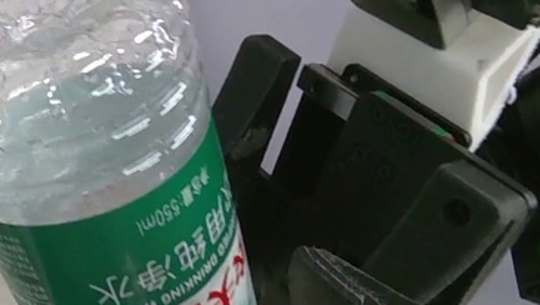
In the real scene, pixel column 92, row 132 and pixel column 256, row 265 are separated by 14.2 cm, point to point.
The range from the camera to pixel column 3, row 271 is 14.9 cm.
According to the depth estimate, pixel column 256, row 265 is 25.5 cm from the camera.
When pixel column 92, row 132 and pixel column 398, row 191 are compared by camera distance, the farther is pixel column 398, row 191.
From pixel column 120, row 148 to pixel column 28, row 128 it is 1.9 cm.
